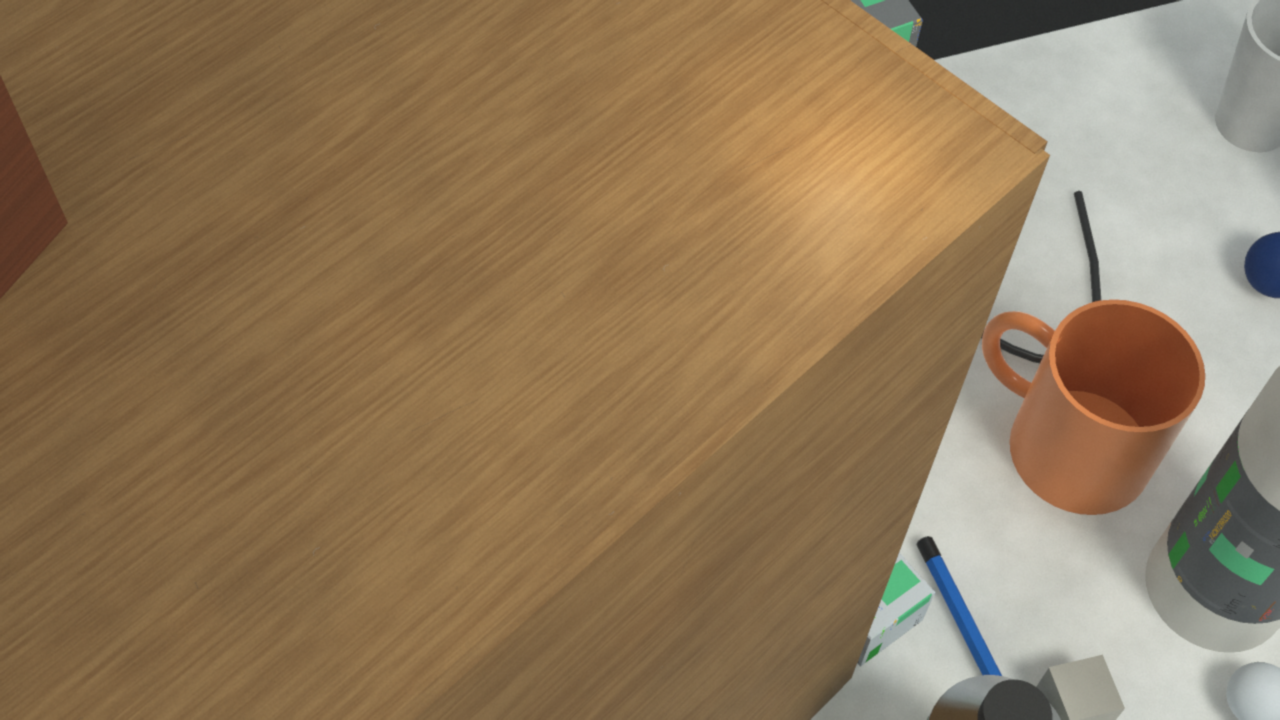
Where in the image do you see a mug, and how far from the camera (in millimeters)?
(1111, 381), 932 millimeters

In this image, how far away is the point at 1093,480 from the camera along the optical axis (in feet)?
2.882

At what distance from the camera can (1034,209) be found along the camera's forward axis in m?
1.022

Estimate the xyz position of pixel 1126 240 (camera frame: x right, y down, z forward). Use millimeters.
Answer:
(300, -74, 1012)

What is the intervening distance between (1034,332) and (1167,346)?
0.236ft

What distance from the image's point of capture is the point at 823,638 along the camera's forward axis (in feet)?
2.375

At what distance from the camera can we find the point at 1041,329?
0.876 metres

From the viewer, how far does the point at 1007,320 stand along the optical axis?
2.912ft

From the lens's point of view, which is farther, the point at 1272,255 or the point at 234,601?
the point at 1272,255

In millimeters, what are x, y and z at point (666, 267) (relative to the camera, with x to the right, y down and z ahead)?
(7, -26, 463)

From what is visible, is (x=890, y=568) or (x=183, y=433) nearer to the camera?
(x=183, y=433)

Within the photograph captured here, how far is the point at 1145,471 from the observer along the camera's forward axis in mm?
878

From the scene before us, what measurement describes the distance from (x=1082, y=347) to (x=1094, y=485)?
7.9 centimetres

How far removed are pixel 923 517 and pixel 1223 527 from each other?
17.1 cm

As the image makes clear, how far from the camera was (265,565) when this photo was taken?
1.351 feet

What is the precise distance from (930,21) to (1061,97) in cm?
136.1

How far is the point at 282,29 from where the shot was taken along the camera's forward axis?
50.6 centimetres

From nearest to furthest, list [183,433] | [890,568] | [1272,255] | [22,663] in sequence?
1. [22,663]
2. [183,433]
3. [890,568]
4. [1272,255]
